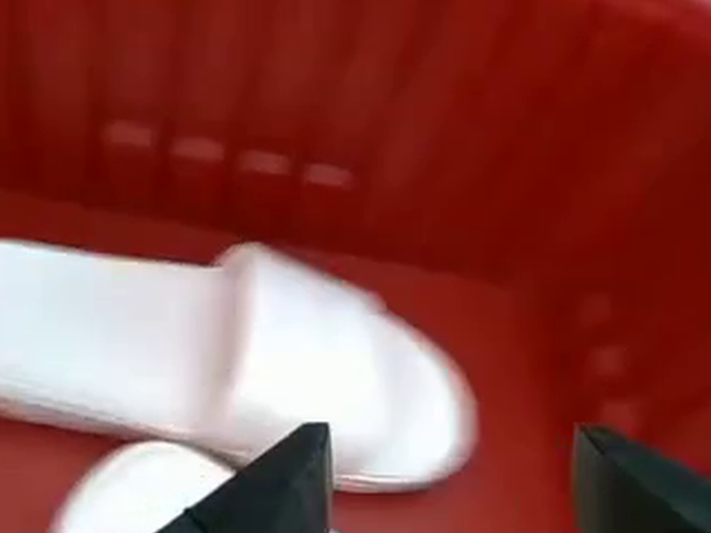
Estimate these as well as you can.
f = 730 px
If the white slide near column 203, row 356 gets towed away from the middle of the image, which side goes last, left or right?
right
Assuming x increases rightward, does the white slide have a smaller x-coordinate than the image's centre pixel?
yes
